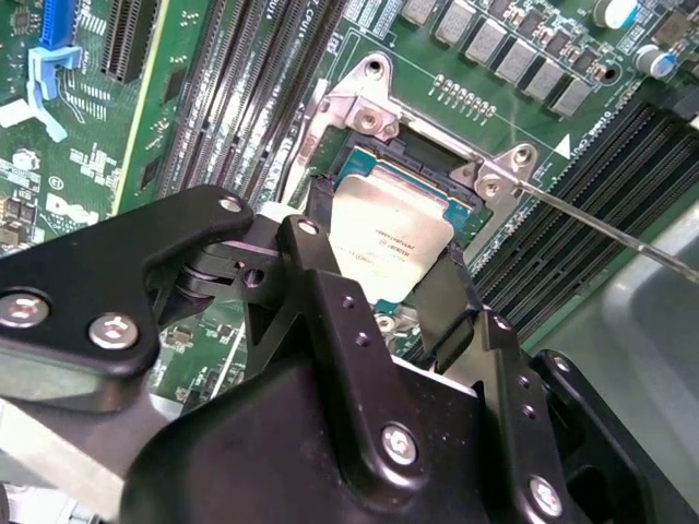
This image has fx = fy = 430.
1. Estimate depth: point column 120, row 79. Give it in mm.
124
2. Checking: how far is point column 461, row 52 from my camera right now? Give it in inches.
4.9
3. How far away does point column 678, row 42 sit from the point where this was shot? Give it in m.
0.120
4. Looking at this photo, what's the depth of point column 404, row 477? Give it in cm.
5.8
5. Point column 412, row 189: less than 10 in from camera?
Yep
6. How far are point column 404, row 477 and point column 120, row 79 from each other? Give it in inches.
5.1
